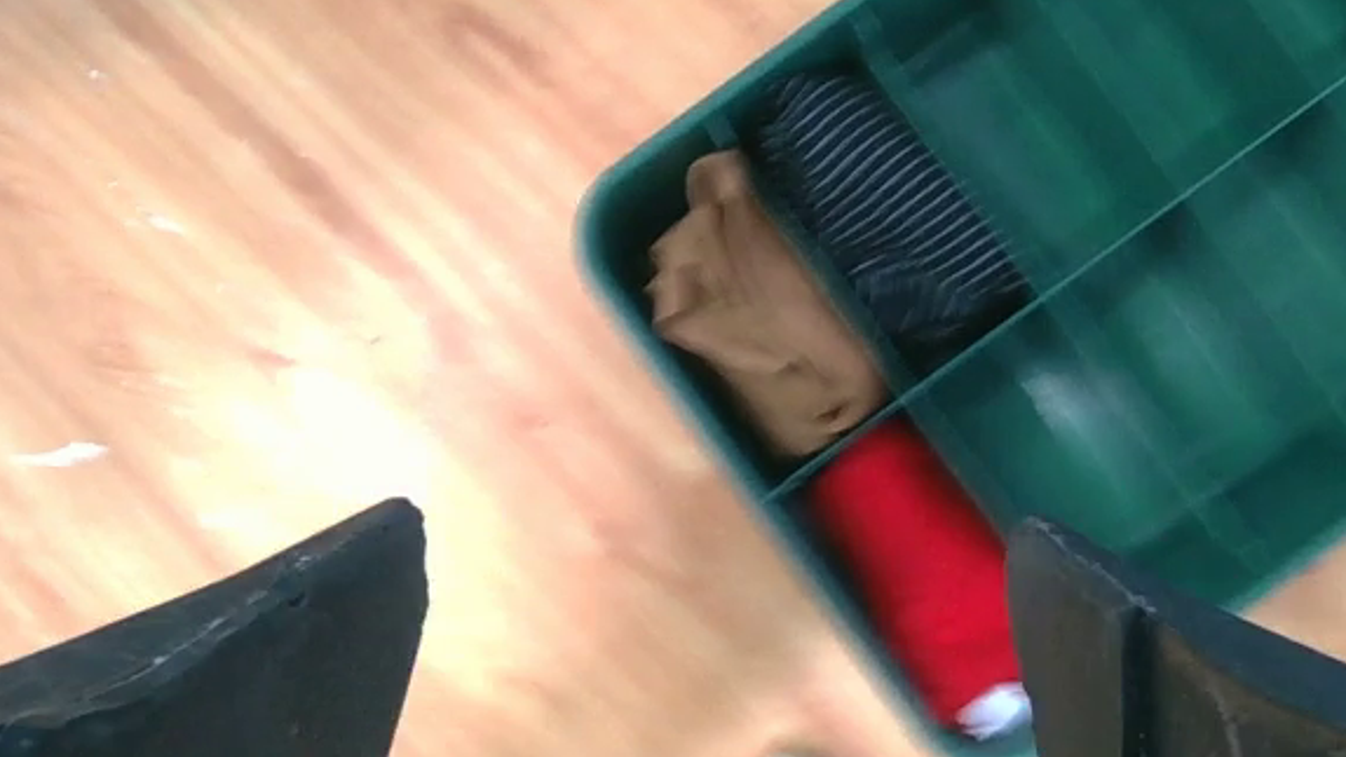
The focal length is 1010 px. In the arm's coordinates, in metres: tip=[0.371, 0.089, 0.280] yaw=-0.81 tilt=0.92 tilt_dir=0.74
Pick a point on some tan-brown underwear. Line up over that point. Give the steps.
Tan-brown underwear: pixel (746, 315)
Going straight down, the gripper lands at: (731, 482)
Error right in the picture ≈ 0.006 m
Error up in the picture ≈ 0.055 m
Picture right, in the arm's axes = (cos(yaw), sin(yaw)) = (cos(-0.81), sin(-0.81)) = (0.689, -0.724)
Picture up, in the arm's axes = (-sin(yaw), cos(yaw)) = (0.724, 0.689)
Move = error right · picture right + error up · picture up = 0.006 · (0.689, -0.724) + 0.055 · (0.724, 0.689) = (0.044, 0.034) m
Goal = tip + move = (0.371, 0.089) + (0.044, 0.034) = (0.415, 0.123) m
Length of the move = √(0.044² + 0.034²) = 0.056 m
Lined up to begin with (within 0.02 m)? 0.056 ≥ 0.02, so no
